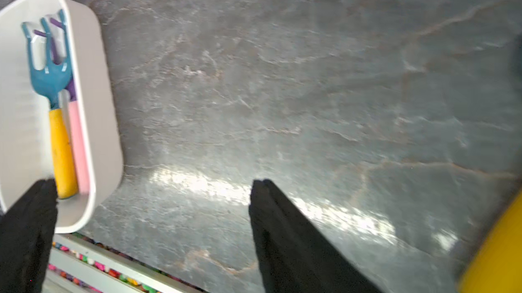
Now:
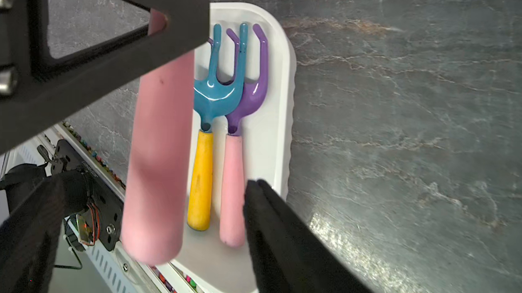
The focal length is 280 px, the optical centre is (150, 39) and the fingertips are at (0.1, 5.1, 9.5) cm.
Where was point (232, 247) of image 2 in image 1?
[86, 194]
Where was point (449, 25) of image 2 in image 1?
out of view
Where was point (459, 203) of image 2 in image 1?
[200, 71]
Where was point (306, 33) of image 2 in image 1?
[102, 1]
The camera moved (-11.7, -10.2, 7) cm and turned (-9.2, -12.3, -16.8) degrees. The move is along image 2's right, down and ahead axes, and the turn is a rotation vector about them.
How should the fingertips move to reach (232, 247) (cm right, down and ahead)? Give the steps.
In image 1: (86, 194)
Lens distortion: small
Corrected for the turn = (86, 194) rotated by (9.2, 12.3, 16.8) degrees = (117, 122)
Parallax in y = 122 - 247 = -125 px
Pixels from centre = 122 - 39 = 83 px
Depth = (focal length × move down - pixels from centre × move ahead) / parallax = (280 × (-10.2) - 83 × 7) / (-125) = (-2856 - 581) / (-125) = -3437 / (-125) = 27.5 cm
Right of the camera ≈ 8.0 cm
Down from the camera ≈ 19.2 cm
From the fingertips = (right, down, depth) - fingertips = (8.0, 19.2, 27.5) - (0.1, 5.1, 9.5) = (7.9, 14.1, 18.0) cm
Would the fingertips close on that exact spot? no
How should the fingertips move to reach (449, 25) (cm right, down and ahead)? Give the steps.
In image 1: out of view, so can't triangulate
Depth by eye ≈ 21.4 cm
Right of the camera = (x - centre x) × depth / focal length = (449 - 150) × 21.4 / 280 = 22.9 cm
Down from the camera = (y - centre y) × depth / focal length = (25 - 39) × 21.4 / 280 = -1.1 cm
From the fingertips = (right, down, depth) - fingertips = (22.9, -1.1, 21.4) - (0.1, 5.1, 9.5) = (22.8, -6.2, 11.9) cm
Would the fingertips close on that exact spot? no
